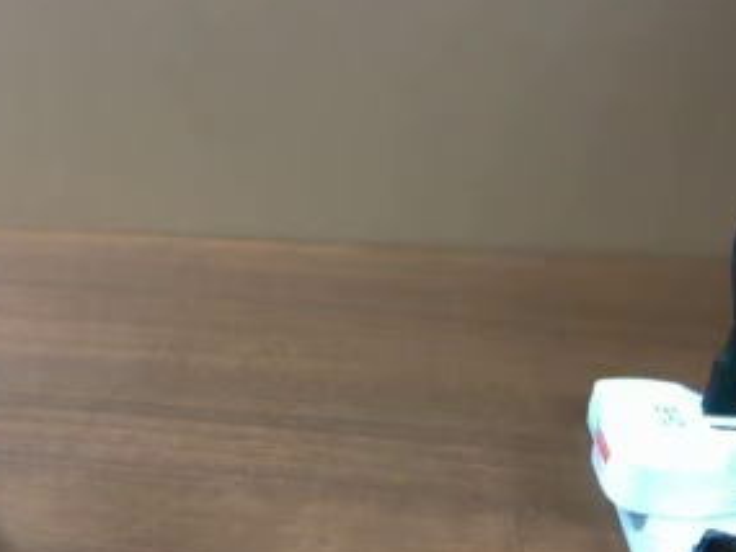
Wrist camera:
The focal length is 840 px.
The camera sees the point at (427, 50) at a depth of 58 centimetres.
Measured from the camera, the point at (424, 101) is 60 centimetres away.
From the point at (409, 19) to the point at (24, 509) it is 39 centimetres.
Depth comparison of the point at (365, 143) and the point at (587, 550): the farther is the point at (365, 143).
The depth of the point at (24, 509) is 36 centimetres.
The camera is separated from the point at (409, 19) by 57 centimetres.
The segment joining the point at (587, 550) and the point at (50, 220) has a length of 46 centimetres.
